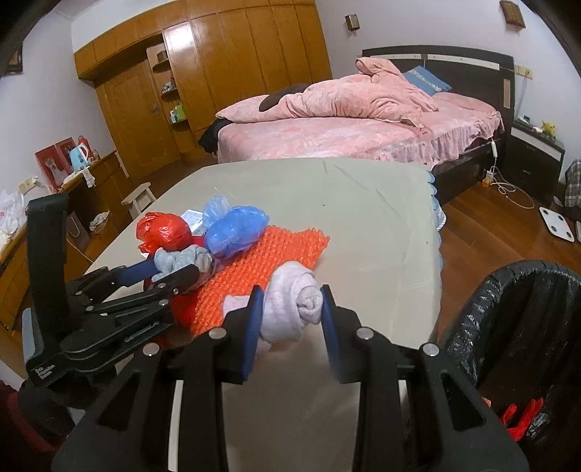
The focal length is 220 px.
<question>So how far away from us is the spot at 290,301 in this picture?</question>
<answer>0.105 metres</answer>
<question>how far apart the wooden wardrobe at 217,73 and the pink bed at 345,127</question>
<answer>2.549 metres</answer>
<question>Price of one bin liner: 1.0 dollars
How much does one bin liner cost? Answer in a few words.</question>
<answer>1.0 dollars</answer>
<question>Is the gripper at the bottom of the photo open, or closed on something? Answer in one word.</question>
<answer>Closed</answer>
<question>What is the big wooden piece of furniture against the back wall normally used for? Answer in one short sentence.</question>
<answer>It is normally used for storing clothes.</answer>
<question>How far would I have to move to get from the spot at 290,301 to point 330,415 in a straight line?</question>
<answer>0.093 metres</answer>
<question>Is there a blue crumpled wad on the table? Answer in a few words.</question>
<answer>Yes, there is.</answer>
